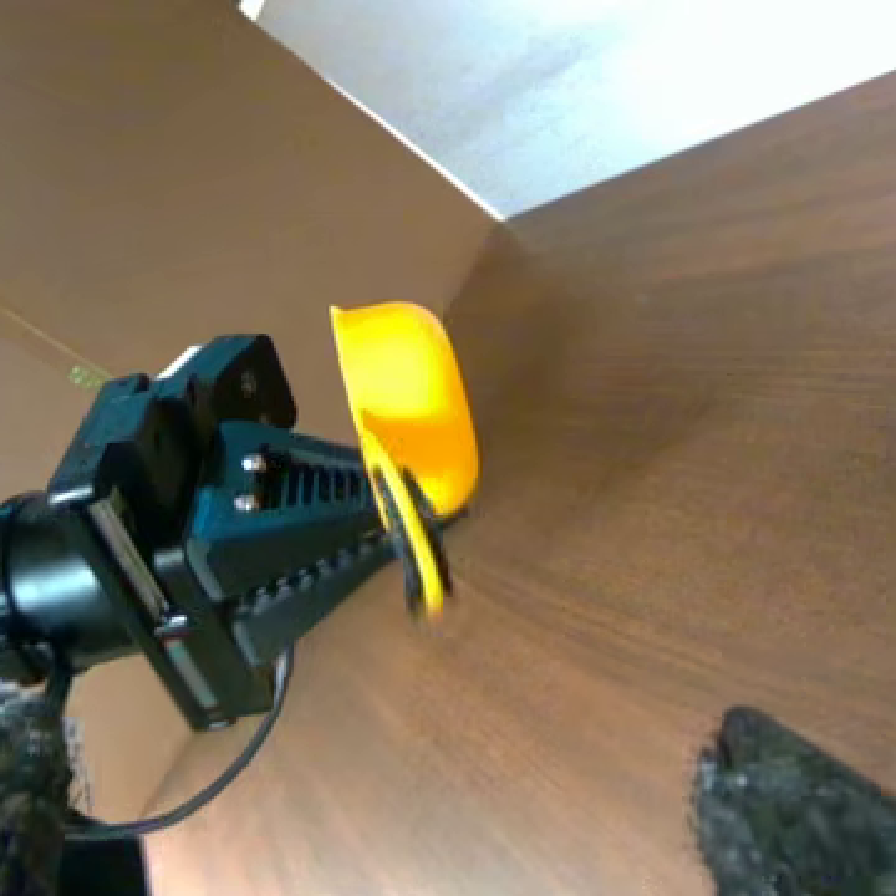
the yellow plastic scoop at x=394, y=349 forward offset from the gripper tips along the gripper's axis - 13.6 centimetres
